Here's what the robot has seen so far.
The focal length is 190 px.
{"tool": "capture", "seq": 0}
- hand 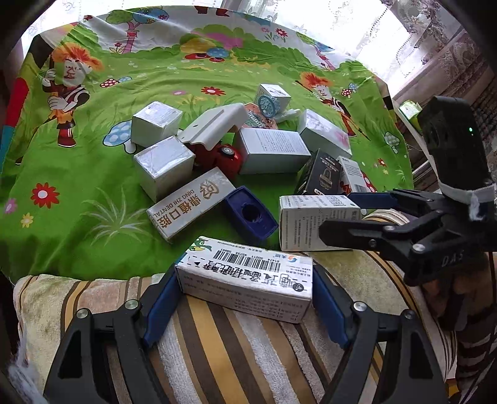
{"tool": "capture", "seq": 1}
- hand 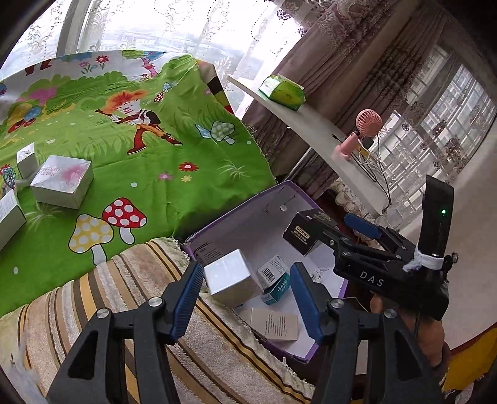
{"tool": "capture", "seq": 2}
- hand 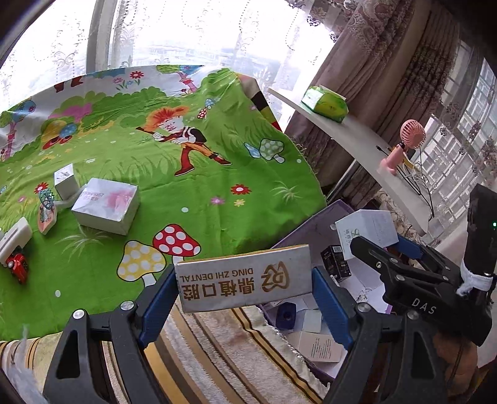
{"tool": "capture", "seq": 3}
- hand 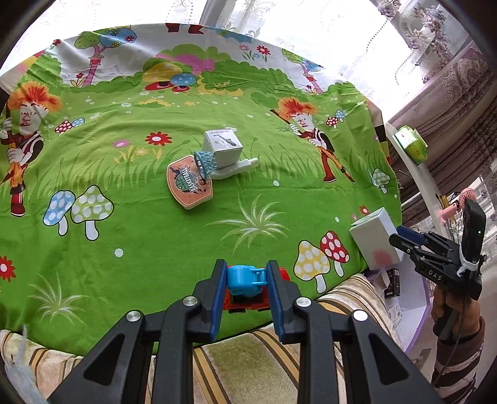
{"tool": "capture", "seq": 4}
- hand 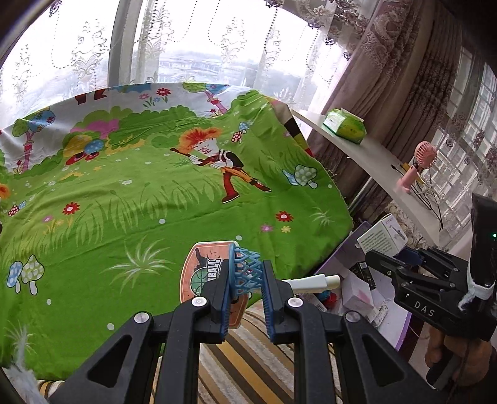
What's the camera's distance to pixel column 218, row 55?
48 cm
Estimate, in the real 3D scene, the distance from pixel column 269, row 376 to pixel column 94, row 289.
23 cm
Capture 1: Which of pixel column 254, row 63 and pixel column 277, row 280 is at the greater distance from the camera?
pixel column 254, row 63
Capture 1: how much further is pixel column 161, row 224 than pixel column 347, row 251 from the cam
10 cm
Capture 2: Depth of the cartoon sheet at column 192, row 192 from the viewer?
30 cm
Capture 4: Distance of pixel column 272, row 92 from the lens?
67 cm
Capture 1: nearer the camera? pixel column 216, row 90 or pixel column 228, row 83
pixel column 216, row 90
